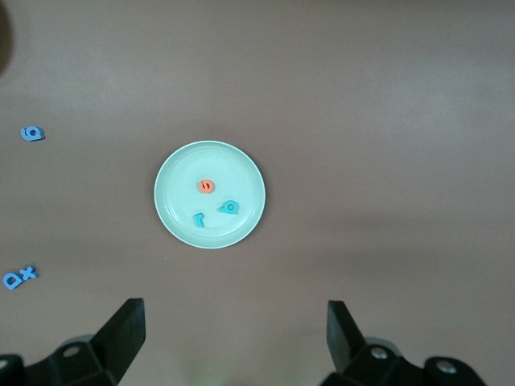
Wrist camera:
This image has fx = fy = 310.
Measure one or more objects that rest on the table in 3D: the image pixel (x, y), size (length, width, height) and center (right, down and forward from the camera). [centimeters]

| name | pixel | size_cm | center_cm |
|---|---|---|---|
| turquoise plate | [208, 194] | [19.4, 19.3, 2.0] | [-8.6, 0.5, 57.5] |

